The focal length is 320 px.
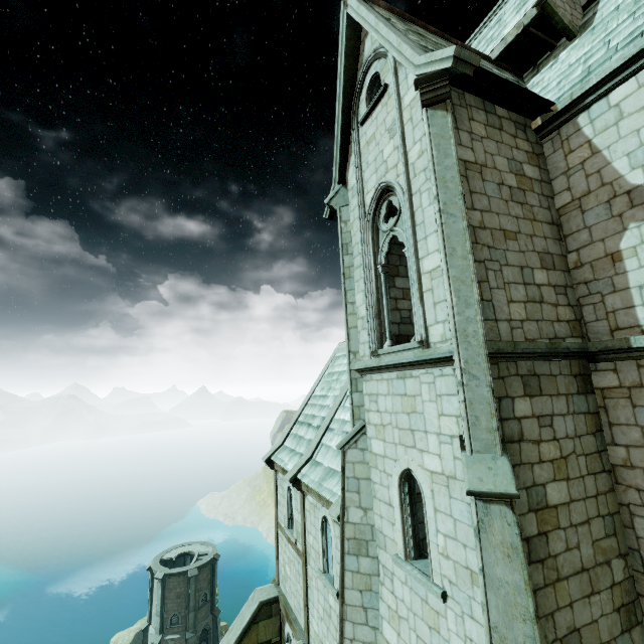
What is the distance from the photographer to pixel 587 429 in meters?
6.07

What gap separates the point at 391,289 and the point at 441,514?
5.70 m

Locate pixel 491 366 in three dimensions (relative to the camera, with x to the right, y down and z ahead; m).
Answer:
(2.84, 0.75, 5.40)

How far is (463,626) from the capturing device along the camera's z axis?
5418mm

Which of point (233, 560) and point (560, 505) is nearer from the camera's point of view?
point (560, 505)

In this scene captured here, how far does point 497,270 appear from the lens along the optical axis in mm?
5945

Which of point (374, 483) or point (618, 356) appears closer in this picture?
point (618, 356)

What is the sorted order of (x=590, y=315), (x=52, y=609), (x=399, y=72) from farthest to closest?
(x=52, y=609) → (x=399, y=72) → (x=590, y=315)

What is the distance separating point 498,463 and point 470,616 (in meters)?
2.76

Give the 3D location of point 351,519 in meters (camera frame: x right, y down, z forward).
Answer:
(0.75, 4.97, 8.09)

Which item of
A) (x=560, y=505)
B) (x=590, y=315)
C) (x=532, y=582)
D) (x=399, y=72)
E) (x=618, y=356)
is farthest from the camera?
(x=399, y=72)

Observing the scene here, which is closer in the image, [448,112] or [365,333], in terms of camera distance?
[448,112]

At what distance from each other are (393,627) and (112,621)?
264 ft

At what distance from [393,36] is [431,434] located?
845 cm

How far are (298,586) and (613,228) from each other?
50.9 ft

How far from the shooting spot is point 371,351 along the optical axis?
8.09 meters

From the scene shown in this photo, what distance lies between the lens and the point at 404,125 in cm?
727

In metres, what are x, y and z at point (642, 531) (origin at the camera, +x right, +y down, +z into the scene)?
(5.65, 3.70, 5.68)

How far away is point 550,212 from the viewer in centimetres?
709

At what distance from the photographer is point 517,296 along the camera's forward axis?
601cm

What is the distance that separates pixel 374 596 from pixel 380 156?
35.1 ft

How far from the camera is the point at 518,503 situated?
16.5ft

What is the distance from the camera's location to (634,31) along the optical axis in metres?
7.35
